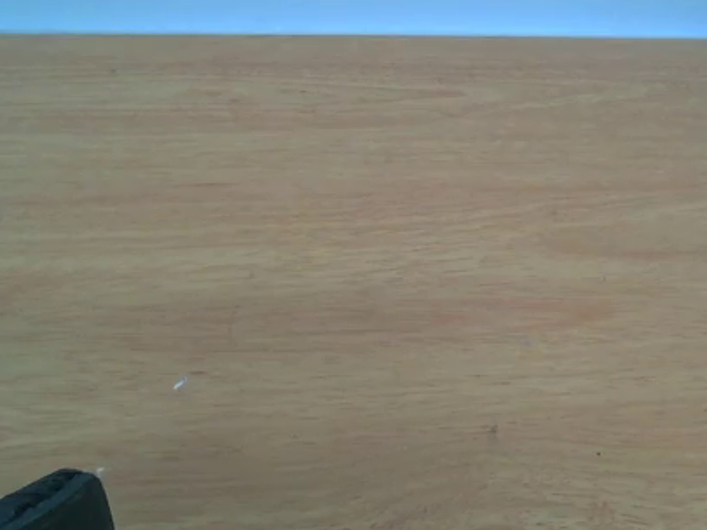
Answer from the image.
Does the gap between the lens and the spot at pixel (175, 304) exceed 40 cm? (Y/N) N
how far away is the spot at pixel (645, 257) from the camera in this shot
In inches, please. About 10.6 in
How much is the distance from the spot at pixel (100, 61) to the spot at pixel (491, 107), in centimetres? About 21.1 cm
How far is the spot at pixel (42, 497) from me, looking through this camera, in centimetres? About 8.7 cm
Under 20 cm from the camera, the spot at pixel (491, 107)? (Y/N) N
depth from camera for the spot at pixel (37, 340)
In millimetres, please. About 240 mm
